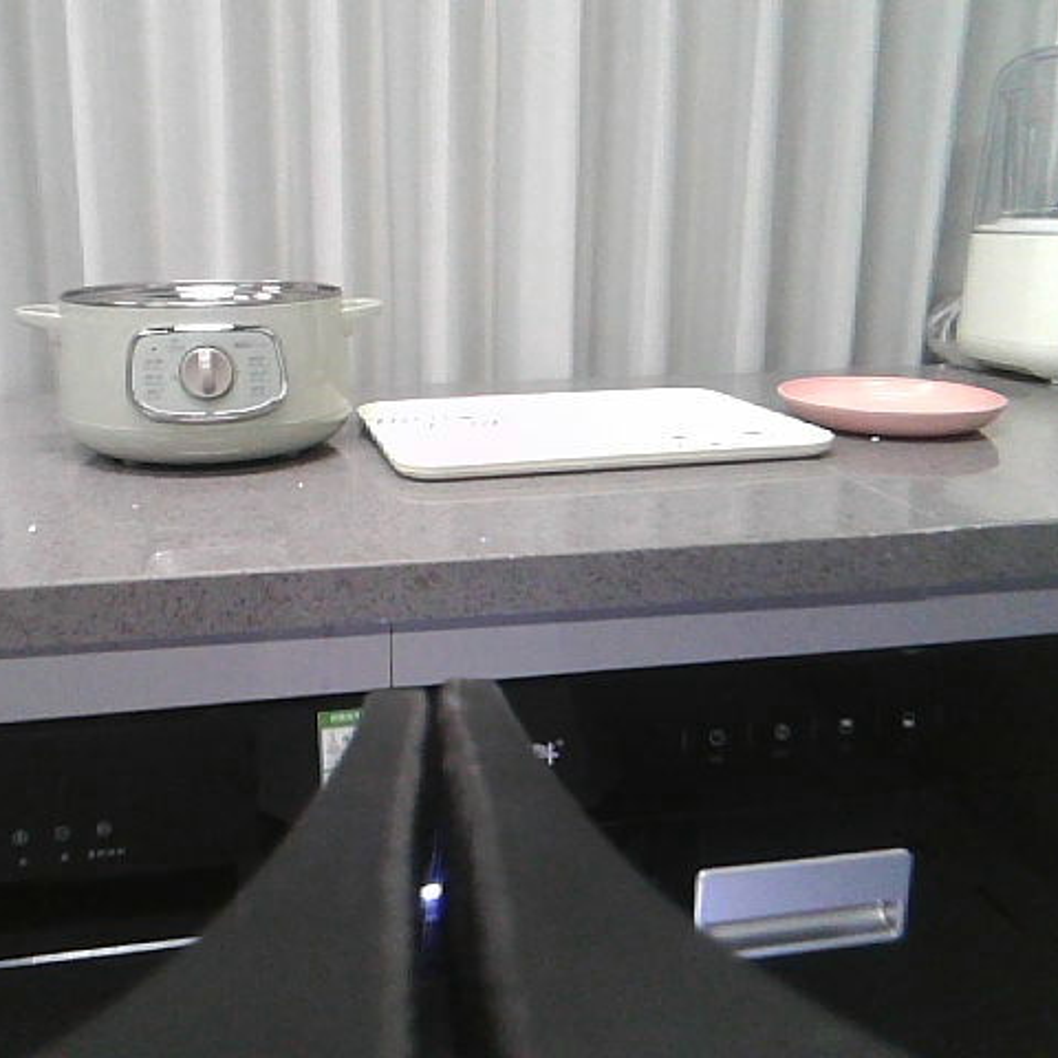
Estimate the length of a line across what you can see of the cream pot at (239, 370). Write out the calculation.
Real span ≈ 23.5 cm
Edge pixels: (57, 375), (348, 368)
Span in the image = √((348 - 57)² + (375 - 368)²) = 291 px
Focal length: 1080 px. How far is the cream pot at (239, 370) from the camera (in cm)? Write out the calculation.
Depth = focal length · real span / span in the image = 1080 · 23.5 / 291 = 87.2 cm
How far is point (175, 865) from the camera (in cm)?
69.1
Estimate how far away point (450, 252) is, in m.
1.25
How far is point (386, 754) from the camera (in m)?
0.10
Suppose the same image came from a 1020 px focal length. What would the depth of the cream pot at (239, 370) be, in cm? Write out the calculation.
Depth = focal length · real span / span in the image = 1020 · 23.5 / 291 = 82.4 cm
